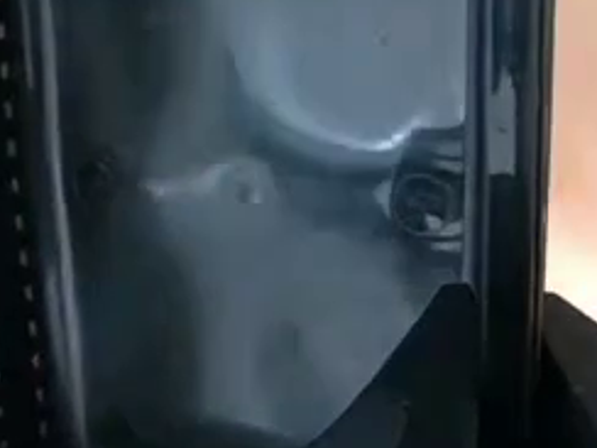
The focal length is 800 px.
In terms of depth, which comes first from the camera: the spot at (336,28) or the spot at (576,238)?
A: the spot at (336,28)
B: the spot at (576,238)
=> A
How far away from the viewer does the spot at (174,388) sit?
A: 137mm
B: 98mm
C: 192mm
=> C
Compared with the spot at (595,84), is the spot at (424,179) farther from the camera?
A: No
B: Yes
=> A
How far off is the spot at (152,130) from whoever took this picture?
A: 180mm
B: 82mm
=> A
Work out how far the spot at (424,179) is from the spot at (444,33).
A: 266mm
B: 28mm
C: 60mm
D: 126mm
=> B
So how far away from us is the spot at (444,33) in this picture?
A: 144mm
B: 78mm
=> A
